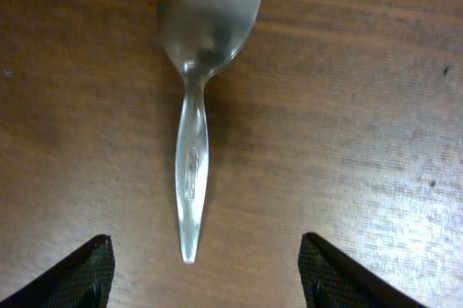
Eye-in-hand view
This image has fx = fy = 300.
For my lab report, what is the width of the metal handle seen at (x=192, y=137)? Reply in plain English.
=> To grasp the metal handle seen at (x=192, y=137), the gripper must open about 1.1 cm.
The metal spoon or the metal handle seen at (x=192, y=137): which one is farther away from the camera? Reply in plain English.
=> Comparing how far the metal spoon and the metal handle seen at (x=192, y=137) are from the camera, the farther is the metal handle.
